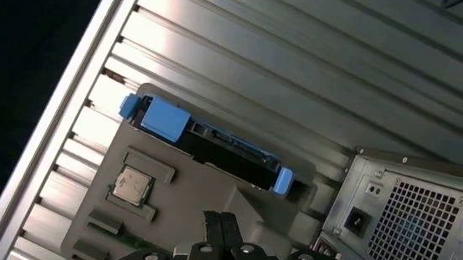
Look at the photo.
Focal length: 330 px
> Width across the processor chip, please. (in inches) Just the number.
1.4
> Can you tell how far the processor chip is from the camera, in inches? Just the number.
13.7
